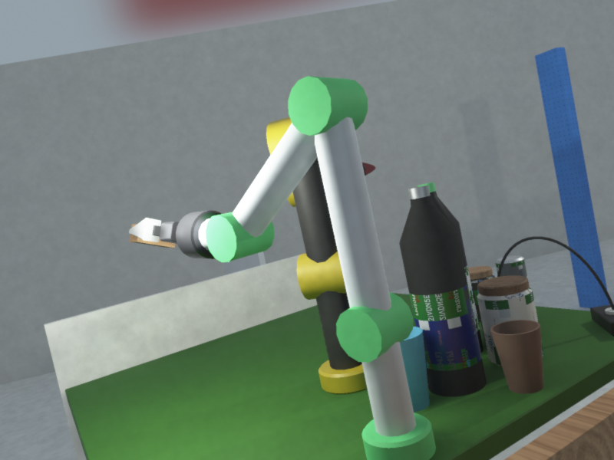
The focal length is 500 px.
[request] Does the camera see the cup located at column 520, row 354 at a greater distance than pixel column 334, row 374? Yes or no?
[reply] No
[request] distance camera the bottle located at column 440, row 299
Report lengths in centimetres. Number only.
[reply] 72.8
[request] Between the cup located at column 520, row 354 and the bottle located at column 440, row 299, what's the distance (centimetres)? Number only.
[reply] 12.8
[request] Determine whether pixel column 588, row 372 is located at a distance greater than 30 cm from the camera. Yes or no?
[reply] Yes
[request] I need to know: is pixel column 505, row 316 nearer the camera than pixel column 276, row 209 is? Yes or no?
[reply] No
[request] Estimate the distance between the camera and pixel column 442, row 354. Report lengths in centimetres. Number only.
[reply] 73.7
[request] Judging from the image, how far is pixel column 276, row 209 from pixel column 588, row 372 (centimetres)? Number only.
[reply] 50.6
